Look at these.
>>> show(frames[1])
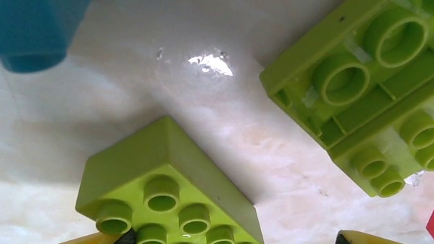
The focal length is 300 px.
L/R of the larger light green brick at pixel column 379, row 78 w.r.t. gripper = Right
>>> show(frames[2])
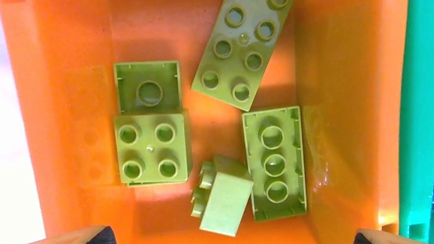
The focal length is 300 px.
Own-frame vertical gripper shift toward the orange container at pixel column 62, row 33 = Up
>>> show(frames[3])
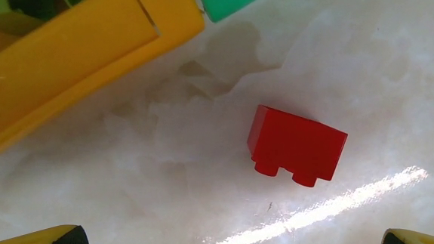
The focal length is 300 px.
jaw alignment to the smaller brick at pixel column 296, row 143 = Right 2.3 centimeters, then up 2.1 centimeters
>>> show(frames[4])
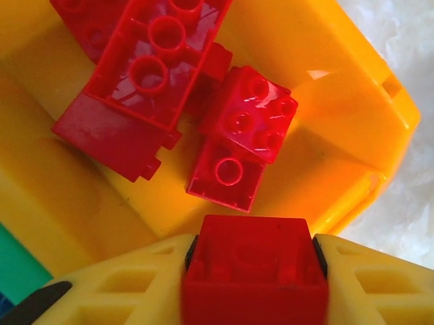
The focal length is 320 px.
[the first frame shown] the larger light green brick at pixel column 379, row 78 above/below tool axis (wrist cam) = Up 4.9 centimeters
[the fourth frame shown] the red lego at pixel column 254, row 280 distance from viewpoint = 7.2 centimeters
